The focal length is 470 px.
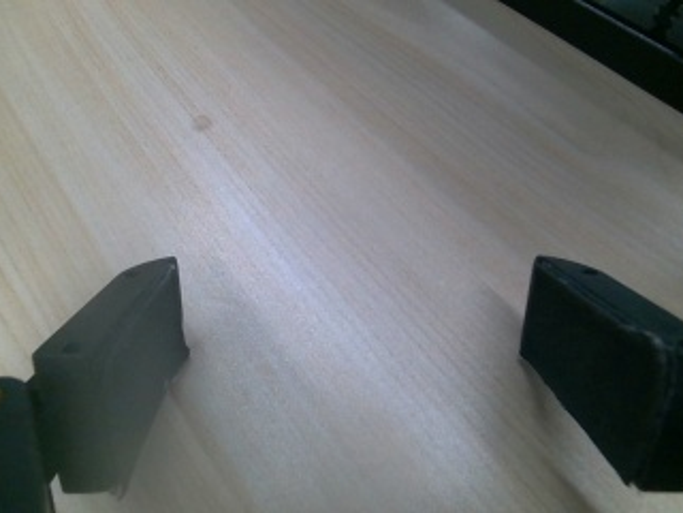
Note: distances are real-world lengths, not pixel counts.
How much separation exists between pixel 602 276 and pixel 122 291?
0.265 ft

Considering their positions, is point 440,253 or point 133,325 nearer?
point 133,325

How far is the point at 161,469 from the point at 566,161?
0.128m

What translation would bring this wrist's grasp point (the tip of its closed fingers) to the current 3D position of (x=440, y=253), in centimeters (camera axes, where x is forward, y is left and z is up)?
(0.5, -2.3, 0.7)

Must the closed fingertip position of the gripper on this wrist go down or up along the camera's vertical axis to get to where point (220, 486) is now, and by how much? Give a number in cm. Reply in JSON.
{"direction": "down", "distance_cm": 3.9}

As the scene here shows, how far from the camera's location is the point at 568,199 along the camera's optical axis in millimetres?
127

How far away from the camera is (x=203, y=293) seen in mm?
110

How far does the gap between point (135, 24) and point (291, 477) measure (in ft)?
0.511

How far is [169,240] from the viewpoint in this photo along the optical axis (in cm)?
11.7

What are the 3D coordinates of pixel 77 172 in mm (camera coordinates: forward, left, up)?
(126, 75, 24)

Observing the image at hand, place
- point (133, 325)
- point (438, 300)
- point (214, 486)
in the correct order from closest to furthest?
point (133, 325)
point (214, 486)
point (438, 300)

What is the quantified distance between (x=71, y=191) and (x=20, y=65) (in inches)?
2.41

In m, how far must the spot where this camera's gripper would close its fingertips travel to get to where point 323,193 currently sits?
0.028

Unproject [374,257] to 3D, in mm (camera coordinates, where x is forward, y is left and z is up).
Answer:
(116, -8, 0)

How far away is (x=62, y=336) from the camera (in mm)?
62

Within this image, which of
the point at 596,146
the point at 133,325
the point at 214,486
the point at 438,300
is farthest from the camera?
the point at 596,146

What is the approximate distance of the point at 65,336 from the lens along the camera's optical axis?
0.203ft

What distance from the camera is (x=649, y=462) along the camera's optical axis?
0.213 ft

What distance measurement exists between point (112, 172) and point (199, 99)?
3.6cm

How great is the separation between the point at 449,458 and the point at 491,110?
10.0cm

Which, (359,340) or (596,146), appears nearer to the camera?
(359,340)

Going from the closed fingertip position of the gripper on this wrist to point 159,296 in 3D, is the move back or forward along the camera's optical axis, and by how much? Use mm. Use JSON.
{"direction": "back", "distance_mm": 36}

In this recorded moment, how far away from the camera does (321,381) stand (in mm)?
101

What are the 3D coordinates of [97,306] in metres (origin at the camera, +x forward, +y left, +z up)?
(0.070, 0.038, -0.008)

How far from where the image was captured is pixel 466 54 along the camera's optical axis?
15.4 cm

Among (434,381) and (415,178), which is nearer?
(434,381)

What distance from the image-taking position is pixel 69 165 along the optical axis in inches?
5.01
